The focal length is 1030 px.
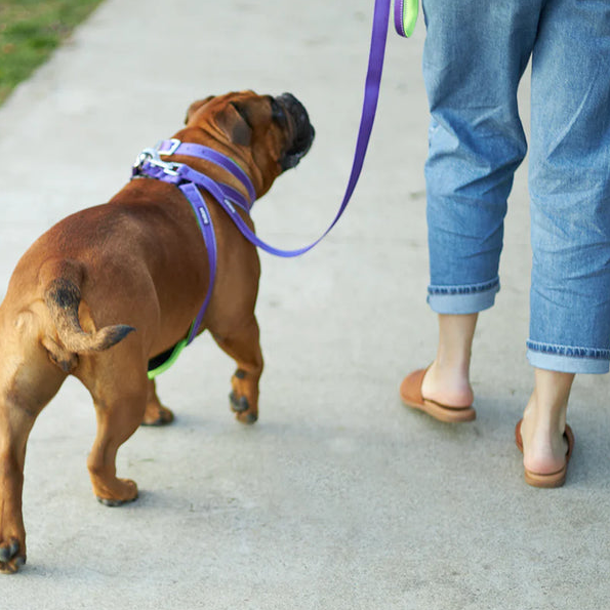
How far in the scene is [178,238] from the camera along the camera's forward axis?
2759 mm

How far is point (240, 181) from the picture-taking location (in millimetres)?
3074

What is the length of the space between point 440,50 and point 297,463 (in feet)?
4.11

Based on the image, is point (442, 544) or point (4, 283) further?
point (4, 283)

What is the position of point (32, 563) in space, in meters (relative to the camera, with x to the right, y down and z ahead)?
(-0.70, 0.66, 2.65)

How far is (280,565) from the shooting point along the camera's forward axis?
8.70 ft

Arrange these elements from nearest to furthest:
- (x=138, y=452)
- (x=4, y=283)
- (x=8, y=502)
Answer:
(x=8, y=502)
(x=138, y=452)
(x=4, y=283)

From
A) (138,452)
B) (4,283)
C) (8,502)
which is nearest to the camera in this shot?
(8,502)

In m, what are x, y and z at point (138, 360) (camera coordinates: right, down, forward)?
(-0.41, 0.14, 2.53)

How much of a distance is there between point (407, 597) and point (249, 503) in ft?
1.81

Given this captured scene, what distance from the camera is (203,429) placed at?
10.5 feet

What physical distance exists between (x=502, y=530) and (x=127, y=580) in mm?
992

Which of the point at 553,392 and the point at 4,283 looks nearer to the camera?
the point at 553,392

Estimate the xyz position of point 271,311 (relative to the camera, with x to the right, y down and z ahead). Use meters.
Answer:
(-0.13, 0.02, 3.84)

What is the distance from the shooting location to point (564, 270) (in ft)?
8.98

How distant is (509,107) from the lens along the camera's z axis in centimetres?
276

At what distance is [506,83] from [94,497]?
1600mm

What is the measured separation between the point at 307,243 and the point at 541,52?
6.03 ft

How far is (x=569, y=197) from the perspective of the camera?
2.68 metres

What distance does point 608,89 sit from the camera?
8.44 ft

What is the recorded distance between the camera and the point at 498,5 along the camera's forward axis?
100 inches

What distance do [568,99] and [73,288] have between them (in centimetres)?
132
